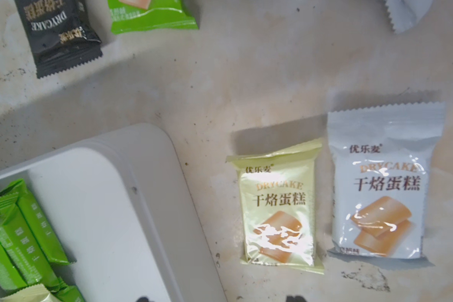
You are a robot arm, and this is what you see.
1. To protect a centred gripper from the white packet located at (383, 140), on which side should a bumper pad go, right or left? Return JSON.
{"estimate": "right"}
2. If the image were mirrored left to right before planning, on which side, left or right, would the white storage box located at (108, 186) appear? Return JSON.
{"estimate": "right"}
